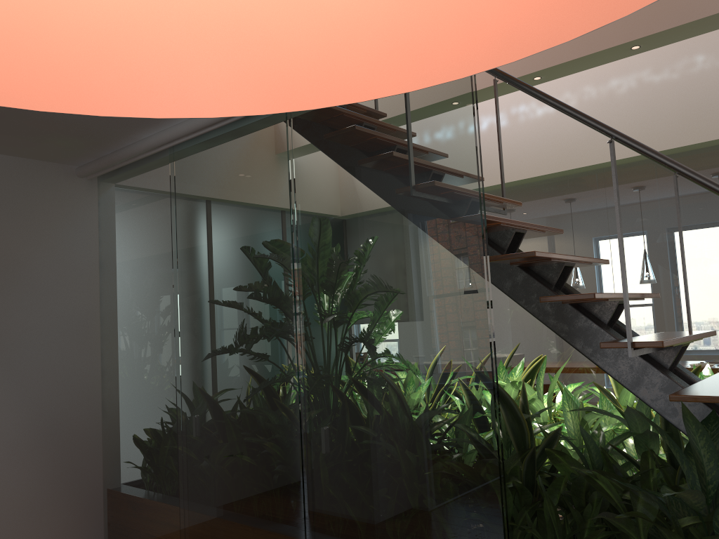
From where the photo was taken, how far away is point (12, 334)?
3.45 metres

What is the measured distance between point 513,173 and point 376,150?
2.42 metres

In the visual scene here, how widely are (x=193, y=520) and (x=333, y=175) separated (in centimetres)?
187

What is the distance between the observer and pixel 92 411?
375cm

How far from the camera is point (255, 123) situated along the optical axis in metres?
2.87

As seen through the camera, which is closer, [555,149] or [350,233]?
[350,233]

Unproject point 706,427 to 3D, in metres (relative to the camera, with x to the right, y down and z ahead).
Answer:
(1.12, 0.51, 2.01)

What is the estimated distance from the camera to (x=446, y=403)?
2159 mm

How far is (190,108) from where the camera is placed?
274 millimetres

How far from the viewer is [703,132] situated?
376cm

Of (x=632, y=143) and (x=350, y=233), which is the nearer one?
(x=632, y=143)

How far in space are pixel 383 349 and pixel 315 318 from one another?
37 cm

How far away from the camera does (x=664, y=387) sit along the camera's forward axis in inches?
85.4

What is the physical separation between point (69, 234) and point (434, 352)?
2588mm

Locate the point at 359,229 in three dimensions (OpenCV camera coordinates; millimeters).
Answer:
(1, -155, 2440)

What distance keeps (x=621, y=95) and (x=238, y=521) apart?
3453 millimetres

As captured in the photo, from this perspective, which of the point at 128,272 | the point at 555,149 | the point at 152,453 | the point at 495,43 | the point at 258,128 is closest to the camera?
the point at 495,43

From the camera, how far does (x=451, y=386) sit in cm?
215

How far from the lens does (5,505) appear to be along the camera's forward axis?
334 cm

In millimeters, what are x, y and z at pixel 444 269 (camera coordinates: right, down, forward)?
(296, -1, 2181)

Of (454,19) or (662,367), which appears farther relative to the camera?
(662,367)

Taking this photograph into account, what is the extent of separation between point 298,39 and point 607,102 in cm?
432

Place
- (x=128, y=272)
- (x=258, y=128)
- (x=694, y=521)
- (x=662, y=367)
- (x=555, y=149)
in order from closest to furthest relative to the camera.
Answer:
(x=694, y=521) → (x=662, y=367) → (x=258, y=128) → (x=128, y=272) → (x=555, y=149)
